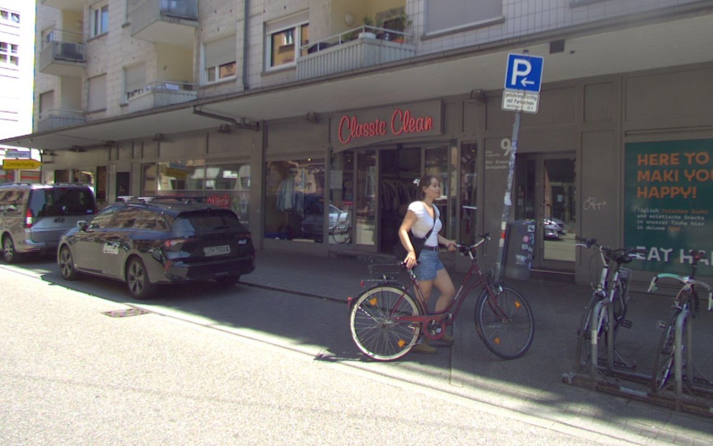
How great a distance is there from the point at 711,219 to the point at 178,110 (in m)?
11.5

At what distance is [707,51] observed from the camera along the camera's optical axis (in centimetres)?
742

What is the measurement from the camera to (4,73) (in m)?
35.4

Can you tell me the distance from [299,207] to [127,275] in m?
5.76

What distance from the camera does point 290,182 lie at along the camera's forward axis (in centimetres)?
1403

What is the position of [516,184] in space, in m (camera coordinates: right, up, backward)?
(2.87, 0.68, -9.69)

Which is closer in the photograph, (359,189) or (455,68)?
(455,68)

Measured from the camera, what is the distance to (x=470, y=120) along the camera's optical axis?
10306mm

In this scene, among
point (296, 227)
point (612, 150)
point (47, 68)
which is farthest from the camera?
point (47, 68)

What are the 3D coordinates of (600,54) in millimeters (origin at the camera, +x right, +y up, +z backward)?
(3581, 2390, -7802)

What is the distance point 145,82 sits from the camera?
18180mm

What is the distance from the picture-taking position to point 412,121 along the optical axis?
11.1 metres

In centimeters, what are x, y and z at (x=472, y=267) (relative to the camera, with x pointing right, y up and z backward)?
(107, -39, -507)

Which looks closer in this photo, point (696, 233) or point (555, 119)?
point (696, 233)

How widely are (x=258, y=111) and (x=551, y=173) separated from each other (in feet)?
23.0

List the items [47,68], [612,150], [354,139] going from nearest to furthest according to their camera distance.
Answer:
[612,150] → [354,139] → [47,68]

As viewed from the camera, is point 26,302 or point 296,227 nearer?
point 26,302

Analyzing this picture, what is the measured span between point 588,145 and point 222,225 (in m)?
6.01

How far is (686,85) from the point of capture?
7.84 metres

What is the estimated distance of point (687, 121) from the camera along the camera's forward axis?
786 centimetres

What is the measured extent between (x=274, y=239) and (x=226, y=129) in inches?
144

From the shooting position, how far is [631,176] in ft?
27.6

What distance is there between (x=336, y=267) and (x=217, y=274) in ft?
12.8
